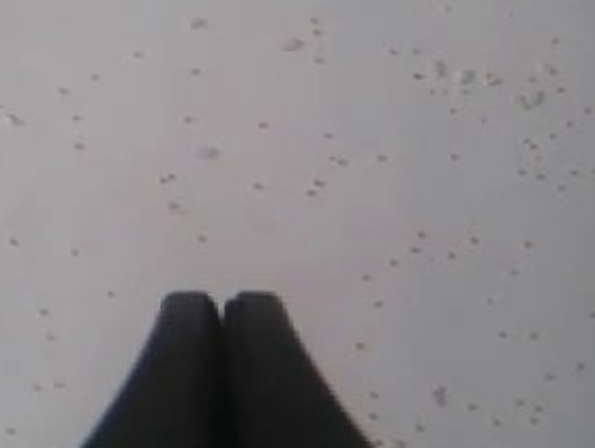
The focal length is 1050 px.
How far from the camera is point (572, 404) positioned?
318 millimetres

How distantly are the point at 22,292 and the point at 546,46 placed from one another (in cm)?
16.7

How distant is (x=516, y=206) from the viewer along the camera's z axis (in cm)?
31.3

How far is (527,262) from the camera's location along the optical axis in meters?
0.314

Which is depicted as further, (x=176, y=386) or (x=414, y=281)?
(x=414, y=281)

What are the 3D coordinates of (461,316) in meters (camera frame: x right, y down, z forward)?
(0.046, 0.026, 0.312)

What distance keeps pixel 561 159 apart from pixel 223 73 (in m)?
0.101

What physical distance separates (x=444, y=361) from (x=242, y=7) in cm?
11.5

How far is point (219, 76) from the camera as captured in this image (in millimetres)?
297

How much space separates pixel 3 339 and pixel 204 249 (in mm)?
60

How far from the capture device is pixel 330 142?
0.996 feet

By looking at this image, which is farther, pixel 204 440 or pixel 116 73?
pixel 116 73

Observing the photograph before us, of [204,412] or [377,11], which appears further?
[377,11]

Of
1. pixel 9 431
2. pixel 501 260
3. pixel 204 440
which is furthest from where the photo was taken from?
pixel 501 260

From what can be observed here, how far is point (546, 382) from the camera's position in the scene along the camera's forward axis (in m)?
0.316

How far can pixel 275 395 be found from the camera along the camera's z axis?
94 millimetres

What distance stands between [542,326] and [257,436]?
23.9 cm

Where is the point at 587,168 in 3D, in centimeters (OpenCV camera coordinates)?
(8.4, -1.7, 31.6)

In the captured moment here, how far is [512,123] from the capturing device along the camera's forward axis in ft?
1.024

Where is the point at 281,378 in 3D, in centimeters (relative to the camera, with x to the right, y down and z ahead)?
(-0.2, 1.4, 9.7)

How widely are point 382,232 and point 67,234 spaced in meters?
0.089

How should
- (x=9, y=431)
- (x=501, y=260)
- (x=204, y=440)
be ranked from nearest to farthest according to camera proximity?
(x=204, y=440) → (x=9, y=431) → (x=501, y=260)

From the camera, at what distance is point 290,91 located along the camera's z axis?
30.1 cm
